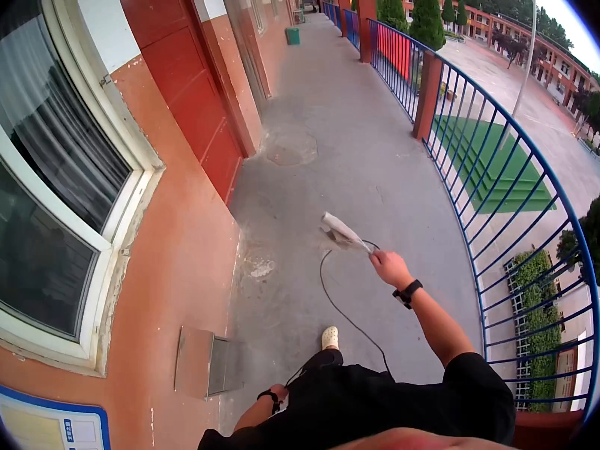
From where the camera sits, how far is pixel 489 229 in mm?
5170

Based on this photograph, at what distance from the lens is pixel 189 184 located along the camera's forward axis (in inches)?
45.20

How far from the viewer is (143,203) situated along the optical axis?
0.837m

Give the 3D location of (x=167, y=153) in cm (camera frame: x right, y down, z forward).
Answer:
(-63.8, -34.3, 94.2)

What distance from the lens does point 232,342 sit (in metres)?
1.160

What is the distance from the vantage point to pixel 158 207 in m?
0.904

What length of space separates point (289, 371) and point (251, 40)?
328.1 cm

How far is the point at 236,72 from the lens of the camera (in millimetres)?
1680

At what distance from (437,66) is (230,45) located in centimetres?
187.3

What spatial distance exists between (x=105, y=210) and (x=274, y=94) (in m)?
2.749

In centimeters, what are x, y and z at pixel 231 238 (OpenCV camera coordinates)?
(-51.0, 10.4, 167.0)

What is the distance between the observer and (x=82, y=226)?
539mm

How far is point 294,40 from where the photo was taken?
4063mm

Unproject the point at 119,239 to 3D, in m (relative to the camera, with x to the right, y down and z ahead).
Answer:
(-0.730, 0.061, 0.721)

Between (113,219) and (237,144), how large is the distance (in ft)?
5.150

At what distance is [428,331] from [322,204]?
4.808 feet

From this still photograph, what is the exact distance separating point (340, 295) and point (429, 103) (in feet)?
6.350

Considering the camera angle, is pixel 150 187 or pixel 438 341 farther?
pixel 150 187

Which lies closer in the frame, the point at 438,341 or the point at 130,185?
the point at 438,341

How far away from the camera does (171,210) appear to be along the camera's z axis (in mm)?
998
